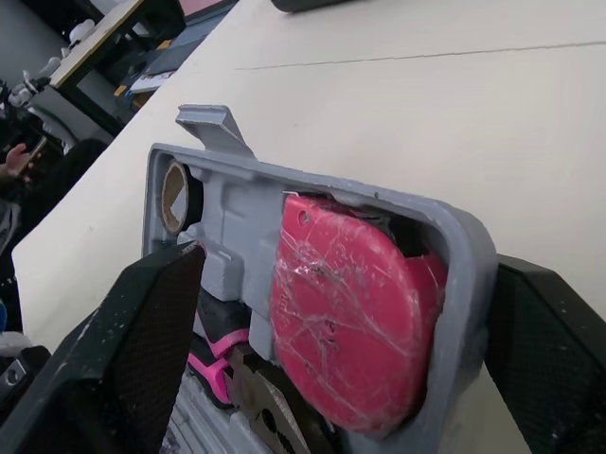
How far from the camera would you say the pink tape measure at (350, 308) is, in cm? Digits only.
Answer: 8.9
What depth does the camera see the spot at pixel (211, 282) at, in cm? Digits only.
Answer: 15.9
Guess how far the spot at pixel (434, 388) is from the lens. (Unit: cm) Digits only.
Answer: 7.5
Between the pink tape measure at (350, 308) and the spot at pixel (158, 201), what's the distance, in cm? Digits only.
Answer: 16.0
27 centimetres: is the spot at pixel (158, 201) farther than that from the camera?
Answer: no
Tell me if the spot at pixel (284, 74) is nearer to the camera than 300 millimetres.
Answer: no
